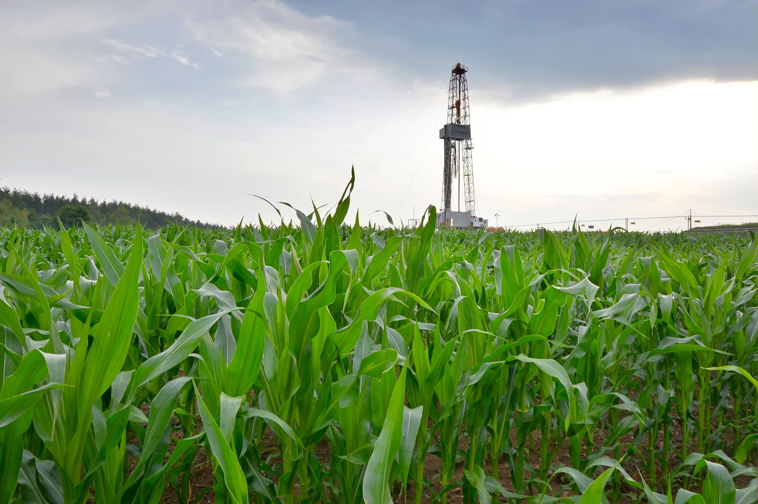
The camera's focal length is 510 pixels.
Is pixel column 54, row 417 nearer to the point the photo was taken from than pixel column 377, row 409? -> Yes.
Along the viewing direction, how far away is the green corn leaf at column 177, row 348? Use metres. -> 1.62 metres.
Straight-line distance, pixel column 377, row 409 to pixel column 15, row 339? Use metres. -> 1.23 metres.
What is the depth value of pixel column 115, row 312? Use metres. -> 1.54 metres.
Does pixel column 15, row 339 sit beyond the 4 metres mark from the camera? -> No.
